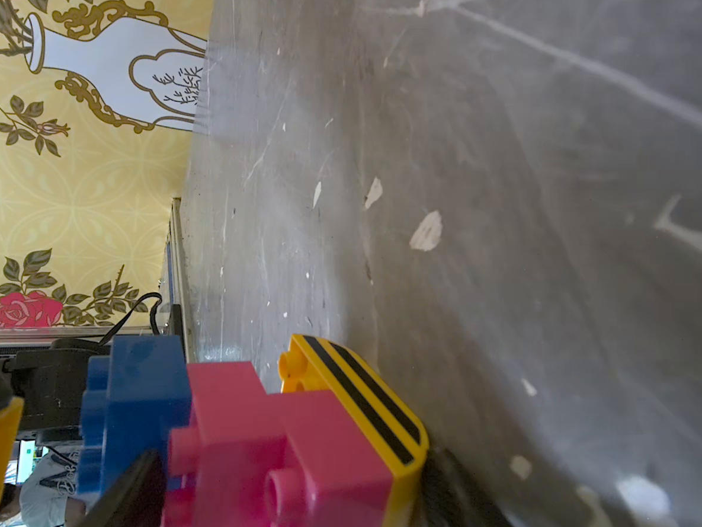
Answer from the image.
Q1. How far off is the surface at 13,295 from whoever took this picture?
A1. About 58.1 centimeters from the camera.

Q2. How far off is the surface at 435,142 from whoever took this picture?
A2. About 9.0 centimeters from the camera.

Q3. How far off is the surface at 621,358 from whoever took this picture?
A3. About 6.1 centimeters from the camera.

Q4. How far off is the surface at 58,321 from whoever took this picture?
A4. About 65.0 centimeters from the camera.

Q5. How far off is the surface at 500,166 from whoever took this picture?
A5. About 7.7 centimeters from the camera.

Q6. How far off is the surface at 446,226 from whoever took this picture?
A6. About 8.6 centimeters from the camera.

